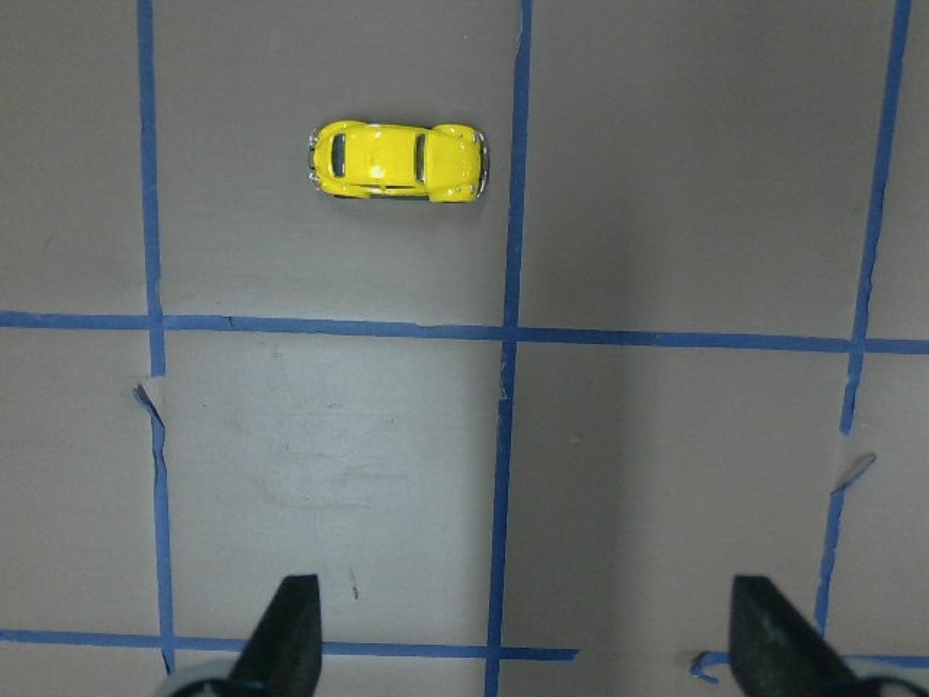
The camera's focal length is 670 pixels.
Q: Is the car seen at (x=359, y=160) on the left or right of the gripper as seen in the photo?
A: left
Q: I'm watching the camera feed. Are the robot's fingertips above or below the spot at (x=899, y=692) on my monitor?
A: above
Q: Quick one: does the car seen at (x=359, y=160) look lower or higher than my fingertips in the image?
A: higher
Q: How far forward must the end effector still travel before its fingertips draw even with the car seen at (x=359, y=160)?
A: 10.7 inches
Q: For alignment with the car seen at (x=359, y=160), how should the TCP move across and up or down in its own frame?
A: left by 3.2 inches; up by 5.7 inches
